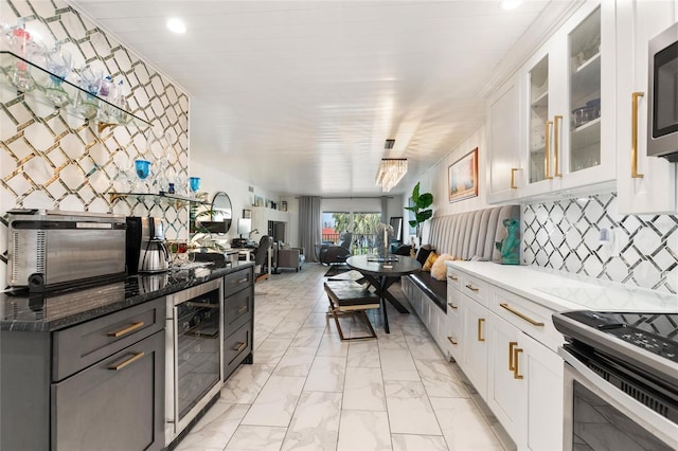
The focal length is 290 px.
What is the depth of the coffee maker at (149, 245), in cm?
172.1
